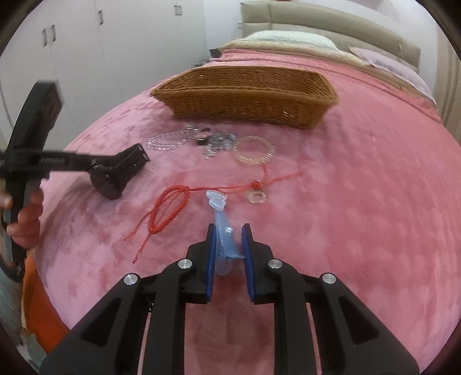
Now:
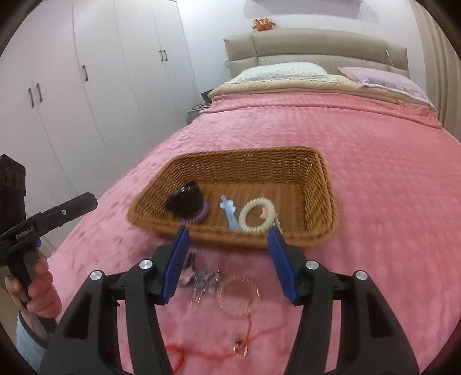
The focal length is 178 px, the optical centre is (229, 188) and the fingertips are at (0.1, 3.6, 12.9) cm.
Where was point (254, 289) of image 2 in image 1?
[268, 147]
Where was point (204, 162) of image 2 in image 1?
[222, 73]
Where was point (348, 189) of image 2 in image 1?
[347, 112]
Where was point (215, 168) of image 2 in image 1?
[231, 78]
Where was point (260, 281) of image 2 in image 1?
[274, 142]
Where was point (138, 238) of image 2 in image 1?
[152, 123]
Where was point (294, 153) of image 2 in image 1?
[301, 74]
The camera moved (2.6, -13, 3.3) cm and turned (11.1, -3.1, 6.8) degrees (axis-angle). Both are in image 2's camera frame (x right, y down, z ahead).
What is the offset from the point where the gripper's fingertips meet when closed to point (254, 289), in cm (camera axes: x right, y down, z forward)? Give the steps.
Match in image 1: (268, 147)
Lens distortion: too large to triangulate
Estimated depth ≈ 17.8 cm
Right of the camera ≈ 2.8 cm
Down from the camera ≈ 11.6 cm
Offset = (right, down, depth) - fingertips = (2.8, 11.6, 17.8) - (0.1, 3.6, 12.9) = (2.7, 8.0, 4.9) cm
Between the fingers? no
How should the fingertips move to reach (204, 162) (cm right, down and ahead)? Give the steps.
Match in image 1: (222, 73)
Lens distortion: too large to triangulate
Estimated depth ≈ 34.8 cm
Right of the camera = (x - centre x) · depth / focal length = (204 - 229) · 34.8 / 178 = -4.9 cm
Down from the camera = (y - centre y) · depth / focal length = (162 - 188) · 34.8 / 178 = -5.1 cm
Offset = (right, down, depth) - fingertips = (-4.9, -5.1, 34.8) - (0.1, 3.6, 12.9) = (-5.0, -8.7, 21.9) cm
Between the fingers? no
